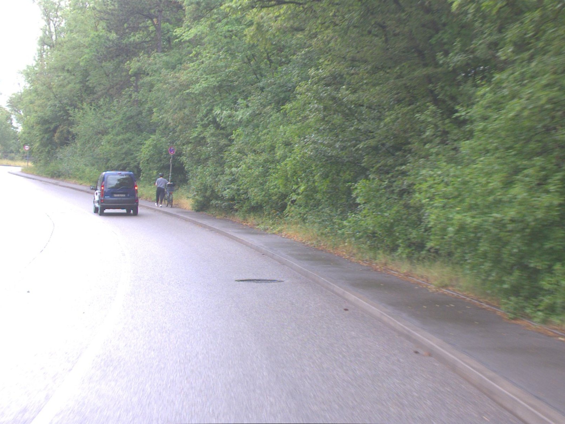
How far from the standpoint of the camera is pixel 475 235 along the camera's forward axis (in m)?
14.4

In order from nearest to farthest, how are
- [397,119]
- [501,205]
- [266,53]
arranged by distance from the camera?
1. [501,205]
2. [397,119]
3. [266,53]

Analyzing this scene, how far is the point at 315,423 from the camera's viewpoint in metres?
8.16

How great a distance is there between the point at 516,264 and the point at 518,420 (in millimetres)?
5425

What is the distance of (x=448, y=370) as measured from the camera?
10606 millimetres

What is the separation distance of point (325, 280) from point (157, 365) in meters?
9.41

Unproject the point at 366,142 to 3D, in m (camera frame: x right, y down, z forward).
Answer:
(1.82, -1.51, 26.37)

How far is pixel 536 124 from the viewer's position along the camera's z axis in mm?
13527

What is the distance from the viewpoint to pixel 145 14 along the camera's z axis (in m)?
62.7

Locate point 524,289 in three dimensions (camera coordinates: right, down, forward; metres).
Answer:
(2.84, 0.91, 14.22)

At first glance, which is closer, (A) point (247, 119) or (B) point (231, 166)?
(A) point (247, 119)

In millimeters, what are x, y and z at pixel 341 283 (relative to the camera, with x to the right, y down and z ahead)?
(916, 1106, 18836)

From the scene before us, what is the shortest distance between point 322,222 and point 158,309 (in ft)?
58.1

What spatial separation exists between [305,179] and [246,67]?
2060 centimetres

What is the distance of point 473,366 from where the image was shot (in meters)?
10.1

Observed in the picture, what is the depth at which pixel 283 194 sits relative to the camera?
1394 inches

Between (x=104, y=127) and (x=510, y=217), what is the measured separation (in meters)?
66.6

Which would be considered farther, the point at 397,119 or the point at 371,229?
the point at 397,119

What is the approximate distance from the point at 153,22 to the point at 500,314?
49365 millimetres

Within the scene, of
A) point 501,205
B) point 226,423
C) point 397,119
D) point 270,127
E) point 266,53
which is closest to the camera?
point 226,423

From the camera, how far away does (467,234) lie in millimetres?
14465

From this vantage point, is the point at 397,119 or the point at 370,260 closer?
the point at 370,260

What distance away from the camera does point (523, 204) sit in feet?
43.3
